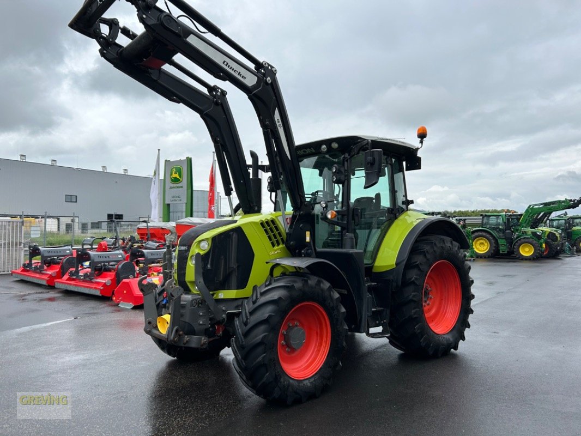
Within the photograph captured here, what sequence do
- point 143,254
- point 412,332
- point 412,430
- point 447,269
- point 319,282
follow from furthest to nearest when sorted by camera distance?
1. point 143,254
2. point 447,269
3. point 412,332
4. point 319,282
5. point 412,430

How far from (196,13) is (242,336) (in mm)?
2738

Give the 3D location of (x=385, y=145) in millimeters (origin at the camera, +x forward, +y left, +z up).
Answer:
(4895, -1114, 857)

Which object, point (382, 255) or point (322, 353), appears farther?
point (382, 255)

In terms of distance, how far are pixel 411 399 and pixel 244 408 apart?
148 cm

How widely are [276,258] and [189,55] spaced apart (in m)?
2.06

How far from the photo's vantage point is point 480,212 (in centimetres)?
4006

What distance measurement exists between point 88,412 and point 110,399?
0.87ft

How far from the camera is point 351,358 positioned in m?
4.86

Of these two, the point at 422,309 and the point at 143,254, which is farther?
the point at 143,254

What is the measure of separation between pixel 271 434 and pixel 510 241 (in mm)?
20887

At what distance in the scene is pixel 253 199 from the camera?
4750 mm

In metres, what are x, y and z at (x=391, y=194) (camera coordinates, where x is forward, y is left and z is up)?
(5.07, -1.23, 0.28)

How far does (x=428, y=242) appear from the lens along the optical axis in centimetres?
496

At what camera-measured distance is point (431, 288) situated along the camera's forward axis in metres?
5.32

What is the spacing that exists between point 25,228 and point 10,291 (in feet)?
35.3

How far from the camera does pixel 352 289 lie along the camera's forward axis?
13.7 ft

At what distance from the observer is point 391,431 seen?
315 cm

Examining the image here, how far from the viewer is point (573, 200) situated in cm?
2070

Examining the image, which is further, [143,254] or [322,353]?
[143,254]

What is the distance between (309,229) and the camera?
4.31m

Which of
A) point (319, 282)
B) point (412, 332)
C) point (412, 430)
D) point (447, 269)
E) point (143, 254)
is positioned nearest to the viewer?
point (412, 430)

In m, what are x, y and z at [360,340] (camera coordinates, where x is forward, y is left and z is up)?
(5.59, -0.94, -1.65)
